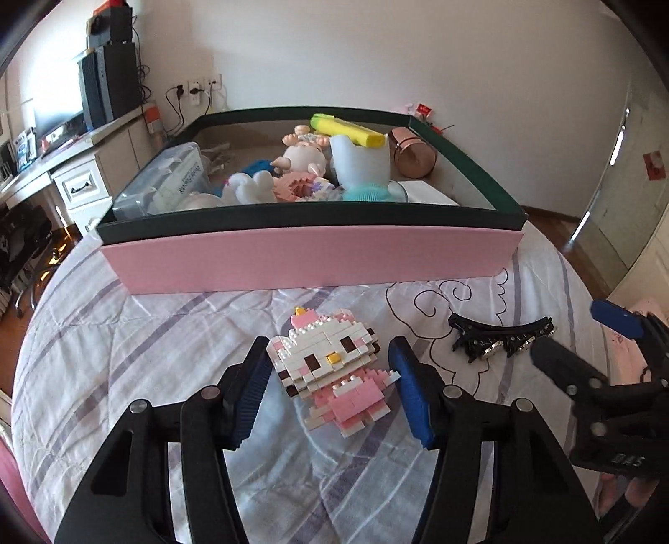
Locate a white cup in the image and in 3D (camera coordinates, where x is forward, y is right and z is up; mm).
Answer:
(360, 159), at (187, 25, 91)

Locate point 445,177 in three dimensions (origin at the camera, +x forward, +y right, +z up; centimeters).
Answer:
(23.1, 12.0, 10.0)

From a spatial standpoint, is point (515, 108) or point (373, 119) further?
point (515, 108)

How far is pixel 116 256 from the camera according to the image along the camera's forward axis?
11.6 centimetres

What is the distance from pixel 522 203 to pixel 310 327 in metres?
2.33

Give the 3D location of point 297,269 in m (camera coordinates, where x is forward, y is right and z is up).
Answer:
(0.143, -0.017, 0.003)

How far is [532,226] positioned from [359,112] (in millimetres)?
255

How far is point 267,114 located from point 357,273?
245 mm

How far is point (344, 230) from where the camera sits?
12.7 centimetres

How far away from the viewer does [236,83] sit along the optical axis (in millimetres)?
895

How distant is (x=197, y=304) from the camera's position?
5.55 inches

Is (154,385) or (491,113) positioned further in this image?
(491,113)

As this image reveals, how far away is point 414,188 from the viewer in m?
0.20

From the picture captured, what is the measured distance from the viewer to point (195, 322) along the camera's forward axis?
0.435 feet

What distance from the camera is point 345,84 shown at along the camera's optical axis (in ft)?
3.23

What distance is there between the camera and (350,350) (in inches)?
3.78

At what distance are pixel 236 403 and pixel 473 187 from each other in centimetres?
22.7

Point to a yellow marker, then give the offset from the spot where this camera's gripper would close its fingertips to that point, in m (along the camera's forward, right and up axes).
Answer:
[347, 130], offset (0.061, 0.016, 0.156)

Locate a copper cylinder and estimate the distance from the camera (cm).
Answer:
(414, 153), 24.0 cm
